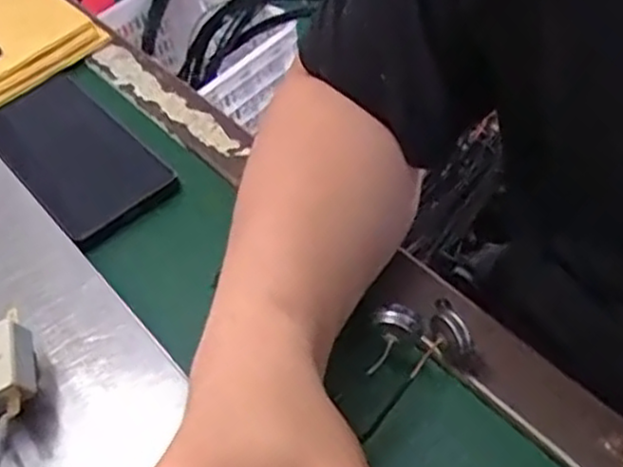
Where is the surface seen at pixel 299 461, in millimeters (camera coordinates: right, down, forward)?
(-3, 67, 221)

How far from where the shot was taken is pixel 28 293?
1.400 feet

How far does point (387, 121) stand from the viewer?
38.2 centimetres

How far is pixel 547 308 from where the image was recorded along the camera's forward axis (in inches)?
16.05

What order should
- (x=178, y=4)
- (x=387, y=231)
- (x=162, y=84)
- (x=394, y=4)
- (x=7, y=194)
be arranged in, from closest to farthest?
(x=394, y=4)
(x=387, y=231)
(x=7, y=194)
(x=162, y=84)
(x=178, y=4)

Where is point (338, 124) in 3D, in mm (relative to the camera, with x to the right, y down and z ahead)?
(13, -54, 376)

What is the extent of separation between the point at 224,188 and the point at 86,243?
10.1cm

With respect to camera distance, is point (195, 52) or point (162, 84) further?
point (195, 52)

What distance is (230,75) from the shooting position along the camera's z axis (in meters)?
1.385

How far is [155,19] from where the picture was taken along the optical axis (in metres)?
1.636

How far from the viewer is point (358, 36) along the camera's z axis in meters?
0.371

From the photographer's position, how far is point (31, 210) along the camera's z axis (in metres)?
0.474

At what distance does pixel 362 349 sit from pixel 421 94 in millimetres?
125

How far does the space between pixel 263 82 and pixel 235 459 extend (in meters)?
1.321

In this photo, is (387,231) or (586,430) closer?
(586,430)

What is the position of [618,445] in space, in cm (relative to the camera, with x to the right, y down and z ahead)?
(13.9, 9.6, 34.2)

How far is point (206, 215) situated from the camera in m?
0.517

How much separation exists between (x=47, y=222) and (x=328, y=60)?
0.209 m

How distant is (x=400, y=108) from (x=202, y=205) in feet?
0.608

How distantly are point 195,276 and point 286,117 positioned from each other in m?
0.177

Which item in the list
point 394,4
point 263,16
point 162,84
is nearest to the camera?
point 394,4

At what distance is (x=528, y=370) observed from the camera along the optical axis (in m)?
0.373

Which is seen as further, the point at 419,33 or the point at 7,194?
the point at 7,194
